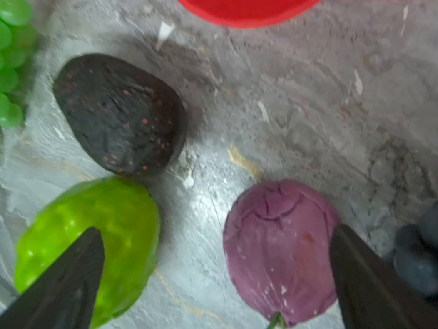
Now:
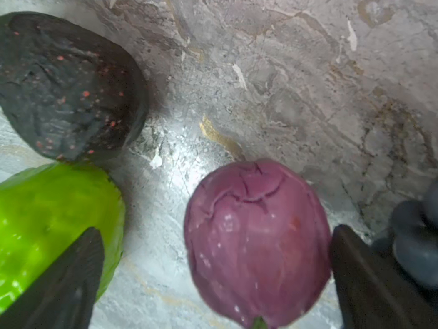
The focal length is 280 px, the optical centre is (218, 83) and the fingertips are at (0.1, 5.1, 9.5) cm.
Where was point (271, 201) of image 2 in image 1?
[286, 220]
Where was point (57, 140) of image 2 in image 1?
[120, 156]
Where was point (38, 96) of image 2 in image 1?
[107, 121]
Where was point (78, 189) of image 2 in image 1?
[128, 200]
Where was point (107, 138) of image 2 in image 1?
[158, 157]
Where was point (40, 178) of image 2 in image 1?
[98, 188]
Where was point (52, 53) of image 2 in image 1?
[119, 88]
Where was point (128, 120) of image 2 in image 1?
[174, 143]
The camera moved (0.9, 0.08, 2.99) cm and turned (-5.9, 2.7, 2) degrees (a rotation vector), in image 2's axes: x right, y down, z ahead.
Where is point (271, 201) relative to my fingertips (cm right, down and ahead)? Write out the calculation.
Same point in image 1: (286, 220)
Lens distortion: small, but non-square pixels can throw off triangulation
Estimated depth ≈ 9.0 cm
Right of the camera ≈ 1.7 cm
Down from the camera ≈ 3.5 cm
From the fingertips = (right, down, depth) - fingertips = (1.7, 3.5, 9.0) - (0.1, 5.1, 9.5) = (1.6, -1.6, -0.5) cm
Is that point where the fingertips would close? maybe
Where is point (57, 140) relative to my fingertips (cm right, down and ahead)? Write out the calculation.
Same point in image 1: (120, 156)
Lens distortion: small
Corrected for the turn = (120, 156) rotated by (5.9, -2.7, -2) degrees = (109, 130)
Shift in x = 109 - 57 = 52 px
Pixels from centre = 109 - 218 = -109 px
Depth = (focal length * move right - pixels from centre * move ahead) / shift = (280 * 0.9 - (-109) * 2.99) / 52 = (252 - (-325.91)) / 52 = 577.91 / 52 = 11.1 cm
Right of the camera ≈ -6.4 cm
Down from the camera ≈ 2.1 cm
From the fingertips = (right, down, depth) - fingertips = (-6.4, 2.1, 11.1) - (0.1, 5.1, 9.5) = (-6.5, -3.0, 1.6) cm
Is that point where the fingertips would close? no
